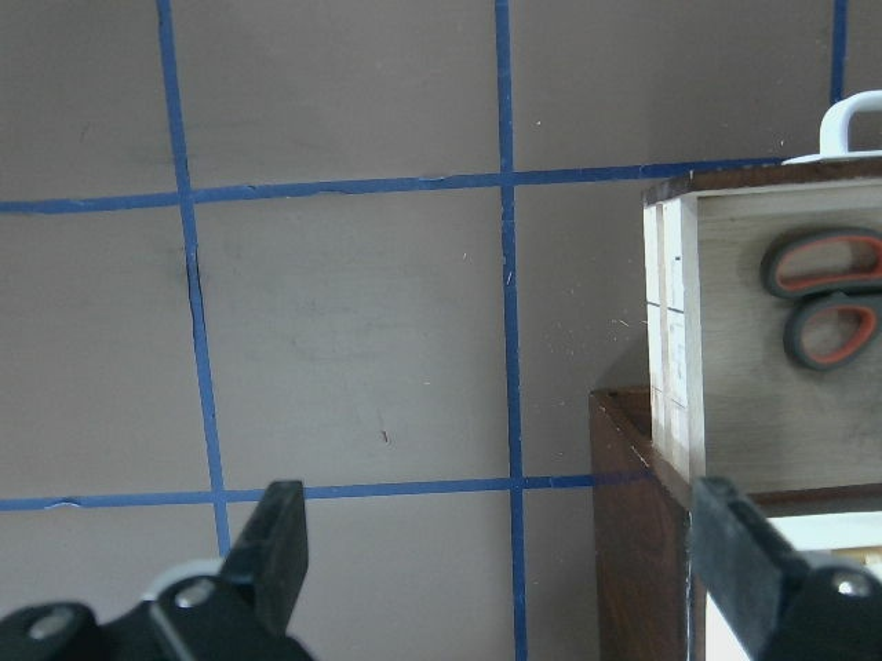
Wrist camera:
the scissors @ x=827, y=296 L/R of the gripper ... Right
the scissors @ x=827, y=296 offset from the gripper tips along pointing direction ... 209 mm
